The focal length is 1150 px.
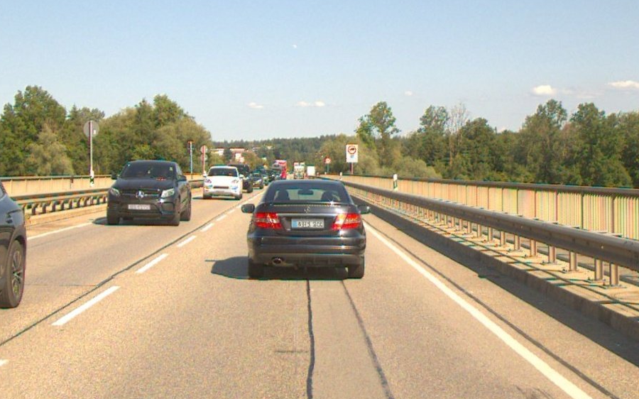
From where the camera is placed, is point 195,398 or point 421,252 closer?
point 195,398

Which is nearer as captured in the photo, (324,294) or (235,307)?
(235,307)

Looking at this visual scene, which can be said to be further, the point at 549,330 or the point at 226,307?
the point at 226,307

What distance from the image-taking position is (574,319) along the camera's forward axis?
12.3 m

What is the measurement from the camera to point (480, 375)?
879cm

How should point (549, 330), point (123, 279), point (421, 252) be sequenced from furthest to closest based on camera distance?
1. point (421, 252)
2. point (123, 279)
3. point (549, 330)

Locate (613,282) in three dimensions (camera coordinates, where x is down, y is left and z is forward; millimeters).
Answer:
(958, -3540, 13903)

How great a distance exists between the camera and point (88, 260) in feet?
63.2

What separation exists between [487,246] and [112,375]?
13857 millimetres

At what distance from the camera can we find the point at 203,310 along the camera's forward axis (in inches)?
500

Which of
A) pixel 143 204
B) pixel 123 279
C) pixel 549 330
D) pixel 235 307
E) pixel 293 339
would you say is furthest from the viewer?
pixel 143 204

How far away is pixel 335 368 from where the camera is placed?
357 inches

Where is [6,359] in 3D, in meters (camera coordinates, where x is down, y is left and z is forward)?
(1.23, 2.55, 9.31)

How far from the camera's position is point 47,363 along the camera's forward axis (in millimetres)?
9111

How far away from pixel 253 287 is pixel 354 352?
5369mm

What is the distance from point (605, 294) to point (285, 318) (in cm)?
367

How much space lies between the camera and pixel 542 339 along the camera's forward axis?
36.0 feet

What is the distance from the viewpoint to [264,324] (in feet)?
37.9

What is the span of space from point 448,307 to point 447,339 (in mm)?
2651

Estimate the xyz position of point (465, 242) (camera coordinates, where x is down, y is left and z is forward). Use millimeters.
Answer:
(811, -2907, 22962)

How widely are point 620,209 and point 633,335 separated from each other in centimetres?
683

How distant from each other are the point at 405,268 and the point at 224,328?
7576mm

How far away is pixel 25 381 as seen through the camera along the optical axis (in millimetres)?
8327
